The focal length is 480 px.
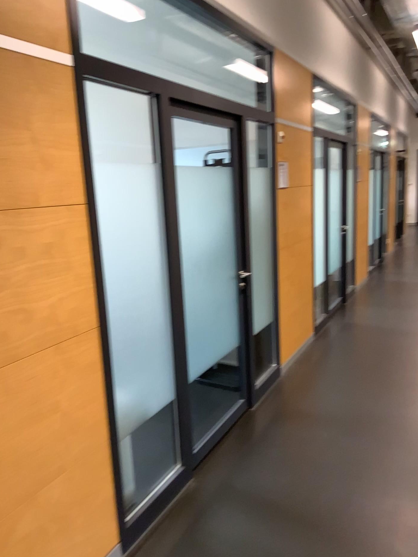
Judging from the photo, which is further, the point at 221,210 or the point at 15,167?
the point at 221,210

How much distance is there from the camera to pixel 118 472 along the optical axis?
213cm

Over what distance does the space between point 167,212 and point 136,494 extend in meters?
1.53

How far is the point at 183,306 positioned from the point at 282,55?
8.20ft

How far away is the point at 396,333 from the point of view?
4968mm

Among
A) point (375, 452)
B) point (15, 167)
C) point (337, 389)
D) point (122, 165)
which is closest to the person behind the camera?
point (15, 167)

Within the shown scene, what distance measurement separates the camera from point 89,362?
1.96 meters

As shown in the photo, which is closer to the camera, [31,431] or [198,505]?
[31,431]

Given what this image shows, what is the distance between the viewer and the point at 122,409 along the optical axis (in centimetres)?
217

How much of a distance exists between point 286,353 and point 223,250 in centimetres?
165

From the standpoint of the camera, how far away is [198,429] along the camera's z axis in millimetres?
3144

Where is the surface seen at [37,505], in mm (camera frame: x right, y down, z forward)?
(-619, 822, 1725)

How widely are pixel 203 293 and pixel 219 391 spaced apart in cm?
108

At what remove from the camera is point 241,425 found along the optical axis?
10.8 feet

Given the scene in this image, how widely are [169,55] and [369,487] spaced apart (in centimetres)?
382

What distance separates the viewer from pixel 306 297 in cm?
483

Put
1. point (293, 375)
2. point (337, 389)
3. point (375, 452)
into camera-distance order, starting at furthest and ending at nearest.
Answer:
point (293, 375)
point (337, 389)
point (375, 452)

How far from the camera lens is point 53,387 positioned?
1.77m

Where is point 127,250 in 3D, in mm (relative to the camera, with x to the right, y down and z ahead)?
(-379, -129, 2200)

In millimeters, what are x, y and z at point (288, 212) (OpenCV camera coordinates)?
(722, -599, 4309)

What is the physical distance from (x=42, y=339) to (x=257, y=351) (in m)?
2.37

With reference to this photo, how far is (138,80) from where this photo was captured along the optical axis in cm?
217

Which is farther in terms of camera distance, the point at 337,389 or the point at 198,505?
the point at 337,389
